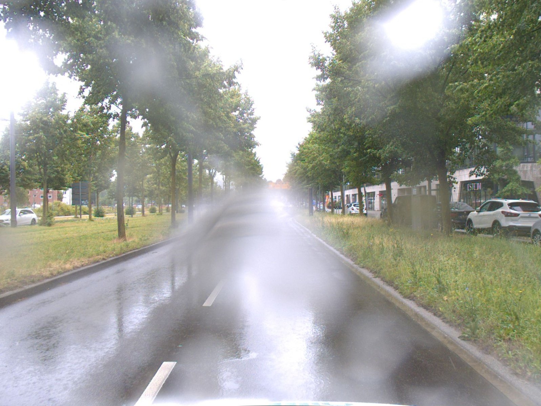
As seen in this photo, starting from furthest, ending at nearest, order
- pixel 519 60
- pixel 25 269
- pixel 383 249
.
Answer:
pixel 383 249, pixel 25 269, pixel 519 60

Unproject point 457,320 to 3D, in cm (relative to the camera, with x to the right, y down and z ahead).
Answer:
(228, 136, 661)

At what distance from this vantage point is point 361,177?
32.8 meters

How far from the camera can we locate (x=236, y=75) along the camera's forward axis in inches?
753

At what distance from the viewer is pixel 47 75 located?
508 inches

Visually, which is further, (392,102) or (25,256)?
(392,102)

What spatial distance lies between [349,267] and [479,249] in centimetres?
404

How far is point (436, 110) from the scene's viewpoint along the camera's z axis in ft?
57.5

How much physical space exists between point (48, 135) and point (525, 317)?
128ft

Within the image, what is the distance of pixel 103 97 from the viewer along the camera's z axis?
707 inches

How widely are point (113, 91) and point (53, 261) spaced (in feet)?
22.3

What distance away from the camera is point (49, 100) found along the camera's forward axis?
39.1m

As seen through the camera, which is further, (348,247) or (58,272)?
(348,247)

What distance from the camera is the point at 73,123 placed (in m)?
39.6

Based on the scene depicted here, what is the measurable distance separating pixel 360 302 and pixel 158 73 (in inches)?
509

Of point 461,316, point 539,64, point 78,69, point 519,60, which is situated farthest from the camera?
point 78,69

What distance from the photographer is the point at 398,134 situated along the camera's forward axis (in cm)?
1783

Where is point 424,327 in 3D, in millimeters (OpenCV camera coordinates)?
(2195, 1689, 7725)

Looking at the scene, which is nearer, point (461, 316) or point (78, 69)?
point (461, 316)

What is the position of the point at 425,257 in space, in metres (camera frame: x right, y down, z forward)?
(3.28, 1.10, 11.52)

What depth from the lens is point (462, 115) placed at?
1674 centimetres

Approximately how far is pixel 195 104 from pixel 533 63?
39.6 feet

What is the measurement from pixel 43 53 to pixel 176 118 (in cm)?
881
